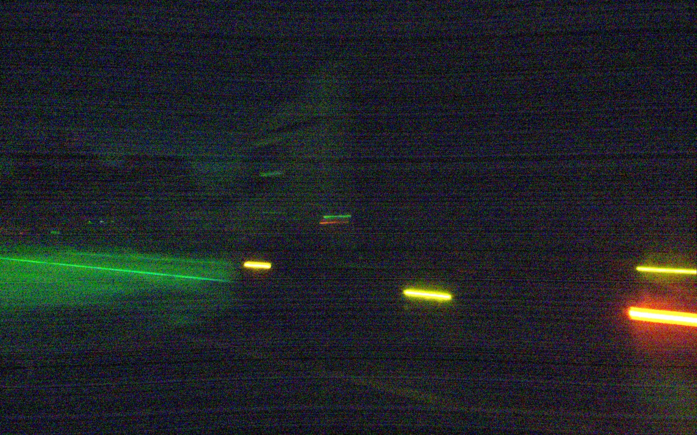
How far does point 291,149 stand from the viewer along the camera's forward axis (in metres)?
5.48

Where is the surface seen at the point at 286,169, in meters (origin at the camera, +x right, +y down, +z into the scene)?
(-0.97, -0.82, 5.52)

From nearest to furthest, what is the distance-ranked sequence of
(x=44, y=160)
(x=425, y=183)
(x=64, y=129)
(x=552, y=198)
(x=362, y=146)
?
(x=552, y=198), (x=425, y=183), (x=362, y=146), (x=44, y=160), (x=64, y=129)

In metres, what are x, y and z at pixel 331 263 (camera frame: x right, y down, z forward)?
(-0.24, 0.54, 5.00)

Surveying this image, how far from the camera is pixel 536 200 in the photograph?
3481mm

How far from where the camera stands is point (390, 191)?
443 centimetres

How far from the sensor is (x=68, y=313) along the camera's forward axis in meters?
5.98

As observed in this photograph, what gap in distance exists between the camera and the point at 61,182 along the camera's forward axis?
32839 mm

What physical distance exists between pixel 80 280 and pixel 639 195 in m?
12.2

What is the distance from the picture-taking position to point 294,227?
17.7 feet

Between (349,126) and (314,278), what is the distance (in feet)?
6.94

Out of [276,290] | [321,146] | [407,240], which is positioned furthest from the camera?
[407,240]

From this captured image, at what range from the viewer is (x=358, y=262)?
4691 millimetres

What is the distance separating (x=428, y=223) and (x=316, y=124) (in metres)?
2.23

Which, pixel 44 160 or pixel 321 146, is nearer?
pixel 321 146

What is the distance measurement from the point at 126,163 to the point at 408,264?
96.6 feet

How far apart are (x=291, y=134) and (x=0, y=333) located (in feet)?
16.0

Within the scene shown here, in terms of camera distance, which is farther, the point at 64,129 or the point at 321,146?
the point at 64,129

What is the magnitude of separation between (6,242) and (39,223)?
8.81ft

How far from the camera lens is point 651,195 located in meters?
3.04

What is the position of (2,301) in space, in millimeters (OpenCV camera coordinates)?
(-6742, 1452, 6934)

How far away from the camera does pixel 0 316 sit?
19.1ft

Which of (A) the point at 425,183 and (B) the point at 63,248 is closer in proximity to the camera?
(A) the point at 425,183
